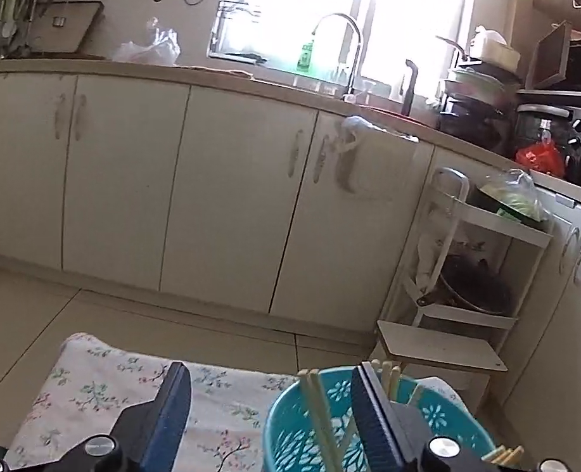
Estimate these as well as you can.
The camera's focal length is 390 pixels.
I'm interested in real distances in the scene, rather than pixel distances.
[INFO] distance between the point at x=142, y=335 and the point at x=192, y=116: 26.7 inches
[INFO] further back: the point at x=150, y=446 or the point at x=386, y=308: the point at x=386, y=308
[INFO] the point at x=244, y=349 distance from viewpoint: 47.2 inches
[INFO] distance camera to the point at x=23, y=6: 46.8 inches
